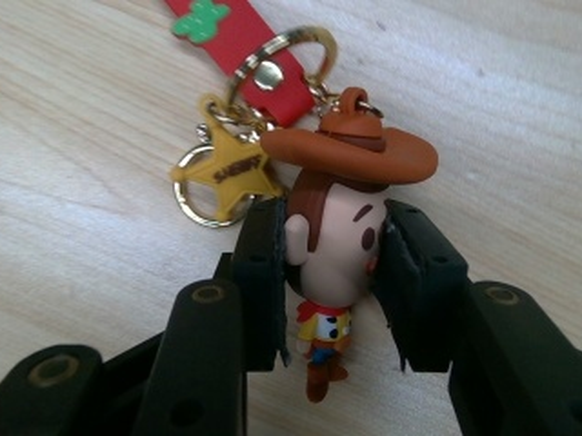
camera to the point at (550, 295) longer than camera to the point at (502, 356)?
Yep
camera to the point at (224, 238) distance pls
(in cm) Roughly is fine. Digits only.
11
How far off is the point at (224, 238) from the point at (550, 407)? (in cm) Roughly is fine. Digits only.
8
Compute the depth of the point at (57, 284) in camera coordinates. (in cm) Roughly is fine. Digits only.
11
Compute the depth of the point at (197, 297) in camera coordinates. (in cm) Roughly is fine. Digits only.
7
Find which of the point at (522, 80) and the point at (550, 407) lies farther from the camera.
point at (522, 80)
